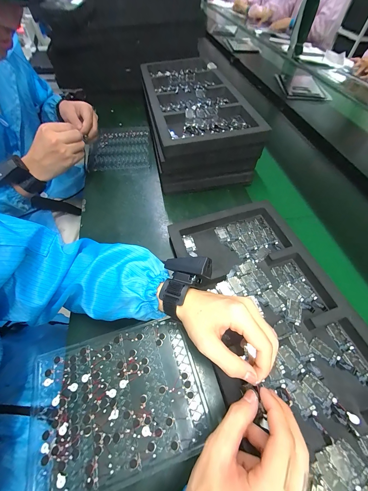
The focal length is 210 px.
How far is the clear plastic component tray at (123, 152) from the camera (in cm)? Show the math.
Opposite edges: (89, 149), (150, 149)
Physical span: about 17.9 cm
Span in pixels = 150 - 89 = 61 px
Distance from the camera = focal length * physical span / span in pixels = 210 * 17.9 / 61 = 61.6 cm
